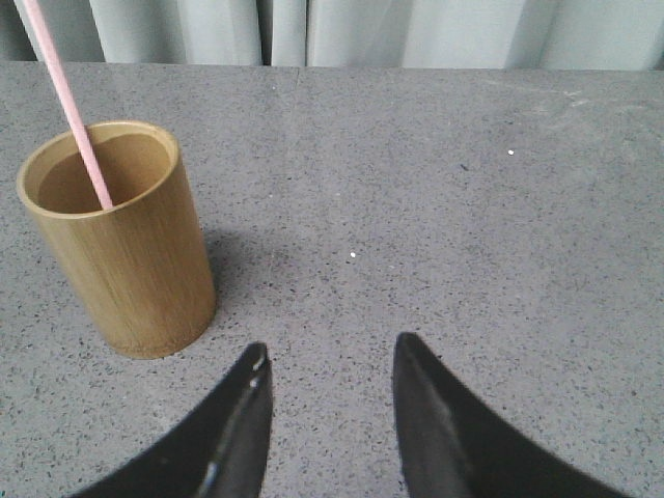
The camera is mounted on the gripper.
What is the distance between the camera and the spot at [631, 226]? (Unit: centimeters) 42.1 centimeters.
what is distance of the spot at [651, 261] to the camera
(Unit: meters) 0.394 meters.
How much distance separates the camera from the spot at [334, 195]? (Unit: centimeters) 44.7 centimeters.
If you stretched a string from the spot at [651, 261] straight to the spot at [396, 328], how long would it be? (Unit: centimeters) 20.9 centimeters.
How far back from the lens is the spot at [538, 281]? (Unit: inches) 14.9 inches.
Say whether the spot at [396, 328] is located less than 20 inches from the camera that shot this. Yes.
